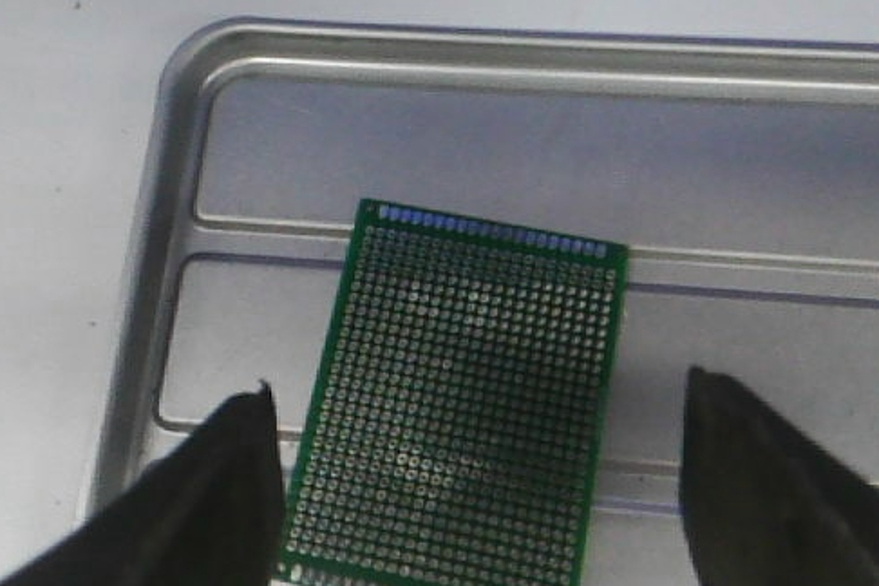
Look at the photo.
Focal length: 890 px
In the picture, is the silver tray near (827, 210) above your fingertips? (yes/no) Yes.
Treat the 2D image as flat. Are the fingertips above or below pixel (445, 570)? Above.
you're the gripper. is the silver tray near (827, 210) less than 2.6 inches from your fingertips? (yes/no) No.
